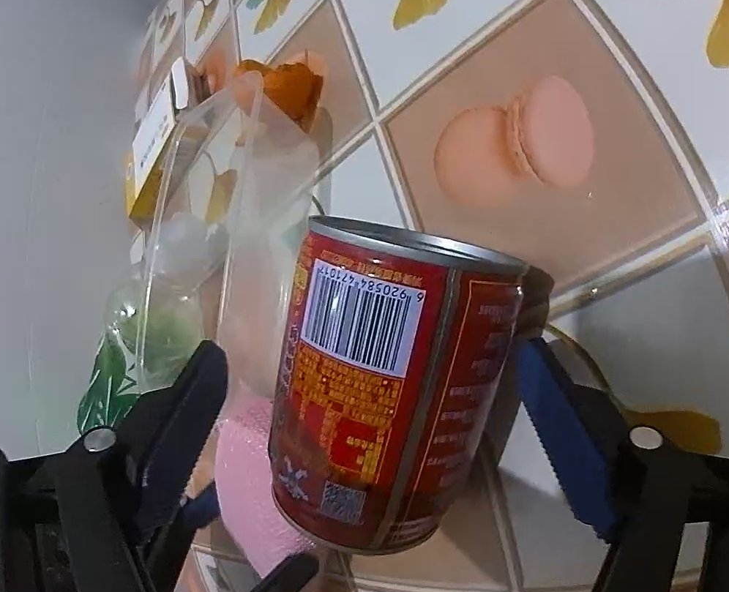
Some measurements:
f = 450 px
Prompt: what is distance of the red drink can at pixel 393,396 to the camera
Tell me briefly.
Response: About 0.100 m from the camera.

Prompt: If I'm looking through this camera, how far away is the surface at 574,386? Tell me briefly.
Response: Looks like 0.090 m.

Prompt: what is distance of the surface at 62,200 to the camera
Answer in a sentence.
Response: It's roughly 0.424 m from the lens.

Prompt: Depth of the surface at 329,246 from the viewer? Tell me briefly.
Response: About 0.103 m.

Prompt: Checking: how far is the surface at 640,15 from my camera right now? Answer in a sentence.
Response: I'd say 0.098 m.

